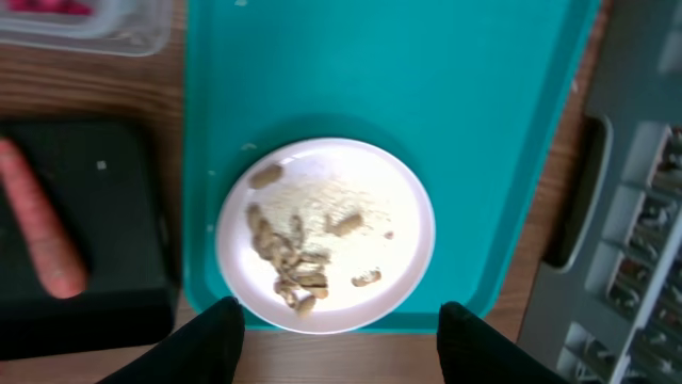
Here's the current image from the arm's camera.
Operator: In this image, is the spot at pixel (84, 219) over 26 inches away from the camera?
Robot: Nope
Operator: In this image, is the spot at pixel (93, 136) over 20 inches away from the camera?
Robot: Nope
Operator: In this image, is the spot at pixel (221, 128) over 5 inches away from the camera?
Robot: Yep
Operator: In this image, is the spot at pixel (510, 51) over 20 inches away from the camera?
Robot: Nope
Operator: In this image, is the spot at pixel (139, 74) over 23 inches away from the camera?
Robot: Nope
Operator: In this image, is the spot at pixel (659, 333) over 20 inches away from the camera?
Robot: Nope
